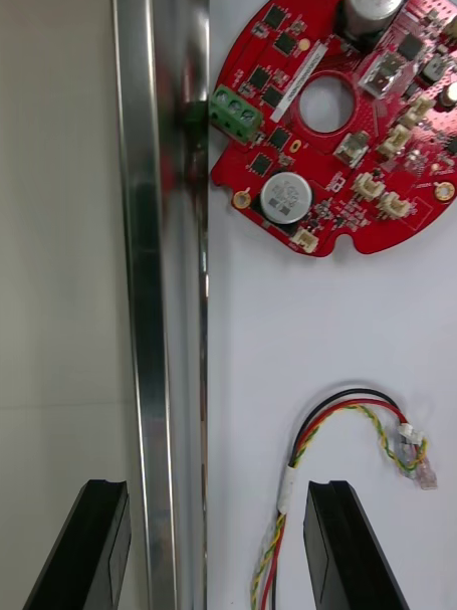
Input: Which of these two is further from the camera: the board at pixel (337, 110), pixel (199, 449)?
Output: Pixel (199, 449)
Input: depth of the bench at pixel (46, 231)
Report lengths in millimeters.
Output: 143 millimeters
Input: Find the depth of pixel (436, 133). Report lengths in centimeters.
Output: 13.0 centimeters
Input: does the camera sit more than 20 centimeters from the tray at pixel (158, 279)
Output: No
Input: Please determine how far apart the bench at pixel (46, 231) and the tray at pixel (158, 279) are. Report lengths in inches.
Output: 2.2 inches
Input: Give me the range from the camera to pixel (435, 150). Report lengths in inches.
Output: 5.2 inches
